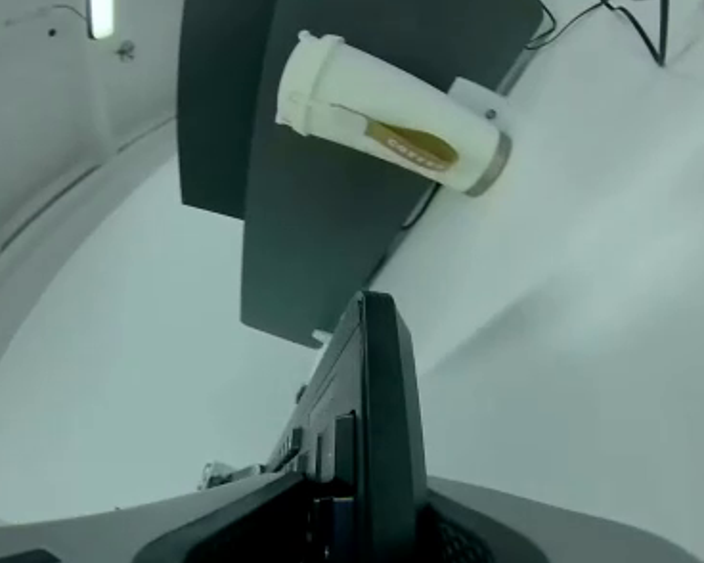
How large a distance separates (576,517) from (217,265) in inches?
79.48

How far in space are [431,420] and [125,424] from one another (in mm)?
1603

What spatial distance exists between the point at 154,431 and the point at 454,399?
153.4cm

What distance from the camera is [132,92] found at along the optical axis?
7.730 feet

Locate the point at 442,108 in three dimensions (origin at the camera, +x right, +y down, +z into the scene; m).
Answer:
(0.071, -0.139, 0.215)

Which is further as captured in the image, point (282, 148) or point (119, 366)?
point (119, 366)

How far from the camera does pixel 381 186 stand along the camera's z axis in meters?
0.39

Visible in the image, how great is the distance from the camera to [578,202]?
13.3 centimetres

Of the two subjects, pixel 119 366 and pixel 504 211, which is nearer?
pixel 504 211

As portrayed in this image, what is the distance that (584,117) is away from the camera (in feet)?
0.48

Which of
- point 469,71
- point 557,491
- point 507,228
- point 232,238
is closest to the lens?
point 557,491

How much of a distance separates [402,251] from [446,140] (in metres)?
0.23

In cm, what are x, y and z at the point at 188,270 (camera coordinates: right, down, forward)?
(-105.4, -9.1, 174.1)

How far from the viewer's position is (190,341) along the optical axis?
145.6 centimetres

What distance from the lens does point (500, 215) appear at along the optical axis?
20.7 centimetres

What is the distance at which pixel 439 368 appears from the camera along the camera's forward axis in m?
0.20

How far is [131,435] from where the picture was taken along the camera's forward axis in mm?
1072
